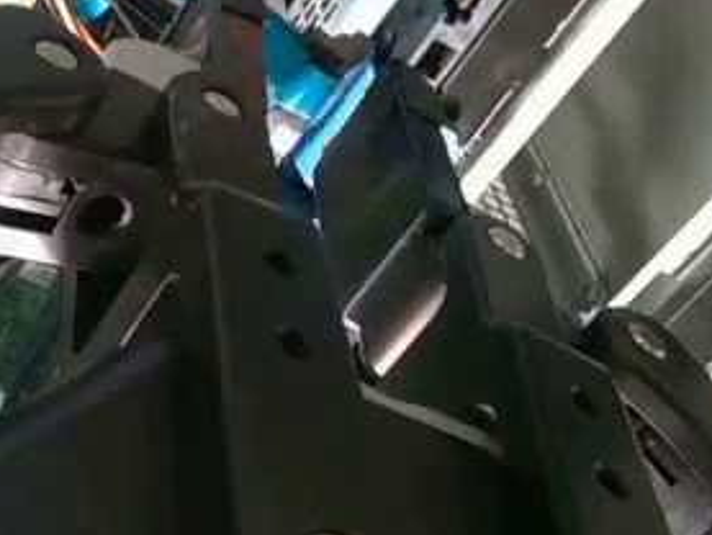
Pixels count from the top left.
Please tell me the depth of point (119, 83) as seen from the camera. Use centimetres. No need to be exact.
Its depth is about 11 cm.
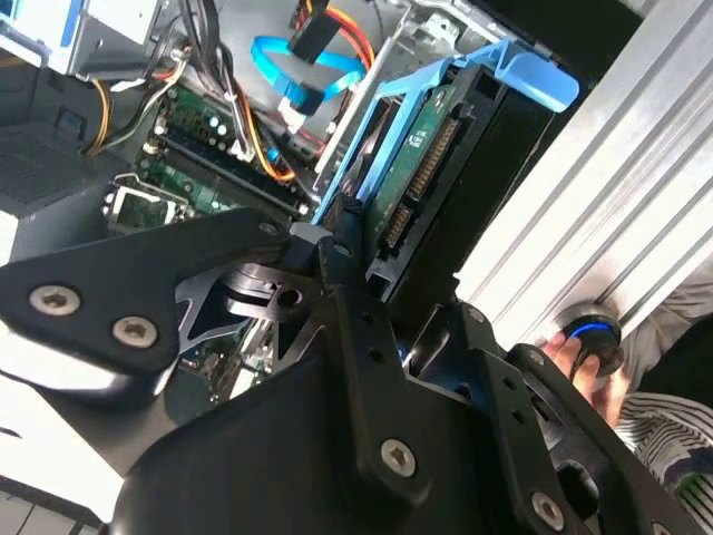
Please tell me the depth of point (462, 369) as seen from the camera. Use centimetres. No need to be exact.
Its depth is about 10 cm.
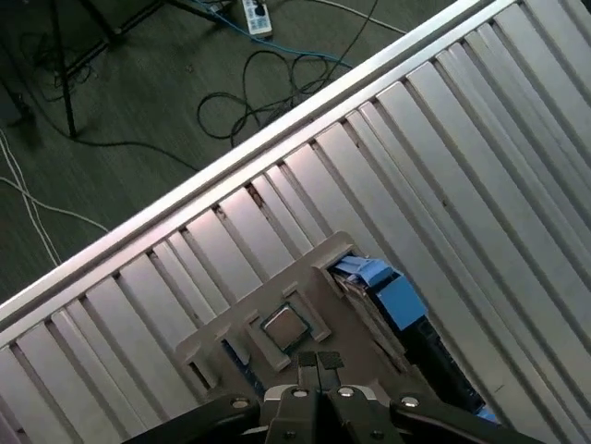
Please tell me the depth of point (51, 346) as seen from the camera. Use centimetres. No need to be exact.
Its depth is about 36 cm.
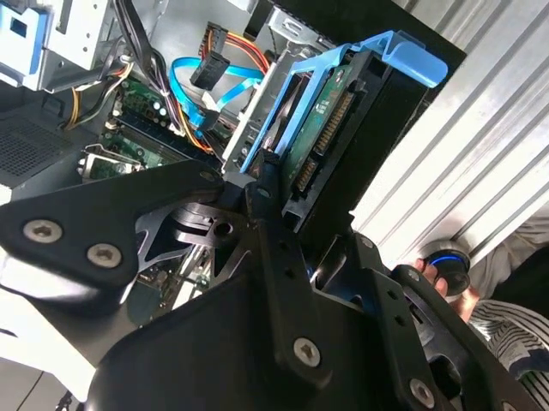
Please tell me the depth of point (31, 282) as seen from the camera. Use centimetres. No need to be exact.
Its depth is about 6 cm.
